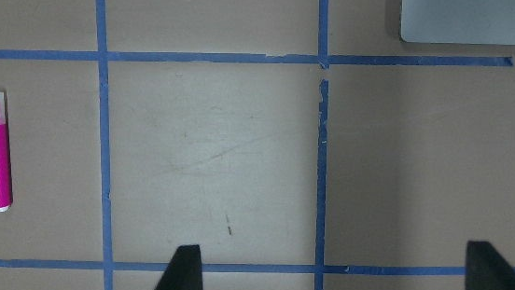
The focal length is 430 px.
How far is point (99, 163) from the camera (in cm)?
48.1
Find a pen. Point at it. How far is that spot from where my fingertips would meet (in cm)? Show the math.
Where the fingertips would meet: at (330, 251), depth ≈ 16.0 cm
Pen: at (1, 152), depth ≈ 47.1 cm
Ahead = object depth - fingertip depth = 47.1 - 16.0 = 31.1 cm
Right of the fingertips ≈ -33.8 cm
Down from the fingertips ≈ 0.5 cm
Total distance = sqrt(ahead^2 + right^2 + down^2) = sqrt(31.1^2 + (-33.8)^2 + 0.5^2) = 45.9 cm
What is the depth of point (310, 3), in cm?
46.0
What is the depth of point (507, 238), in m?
0.492
